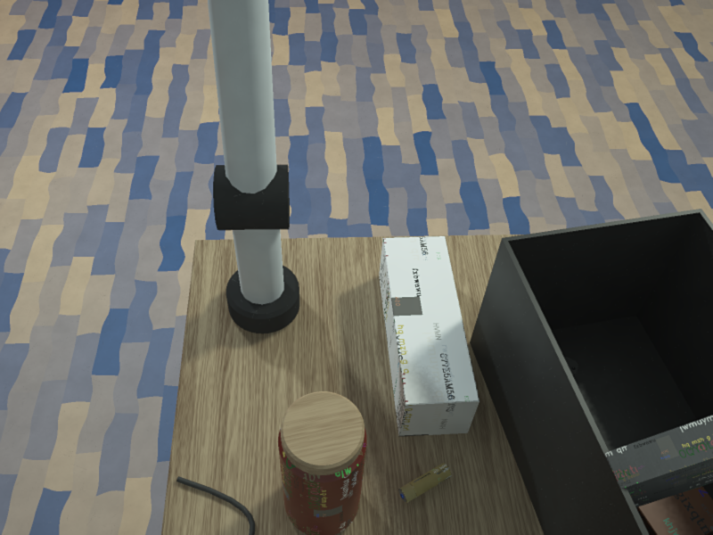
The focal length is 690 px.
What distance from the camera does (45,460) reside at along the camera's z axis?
4.175ft

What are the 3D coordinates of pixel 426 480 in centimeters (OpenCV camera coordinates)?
(6.4, 19.5, 63.2)

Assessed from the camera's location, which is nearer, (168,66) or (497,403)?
(497,403)

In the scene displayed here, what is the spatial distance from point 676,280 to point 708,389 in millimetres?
110

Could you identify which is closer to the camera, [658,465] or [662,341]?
[658,465]

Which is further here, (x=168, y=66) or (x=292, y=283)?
(x=168, y=66)

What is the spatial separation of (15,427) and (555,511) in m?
1.096

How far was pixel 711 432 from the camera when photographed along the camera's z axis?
1.529ft

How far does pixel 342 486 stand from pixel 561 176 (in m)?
1.462

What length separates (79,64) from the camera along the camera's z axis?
2.038 metres

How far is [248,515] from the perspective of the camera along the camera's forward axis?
614 mm

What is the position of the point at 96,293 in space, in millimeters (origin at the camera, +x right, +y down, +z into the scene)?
(-571, 58, 1516)

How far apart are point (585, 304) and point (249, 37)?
441 mm

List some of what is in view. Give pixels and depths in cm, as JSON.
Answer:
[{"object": "box", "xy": [426, 338], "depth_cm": 66.8}, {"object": "battery", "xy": [424, 482], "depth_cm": 63.0}, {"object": "jar", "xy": [322, 462], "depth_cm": 49.8}]

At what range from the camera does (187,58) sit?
208.0 centimetres

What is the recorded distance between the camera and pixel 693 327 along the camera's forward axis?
0.679m

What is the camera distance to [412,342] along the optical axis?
2.178 feet

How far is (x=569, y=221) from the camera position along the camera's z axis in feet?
5.626
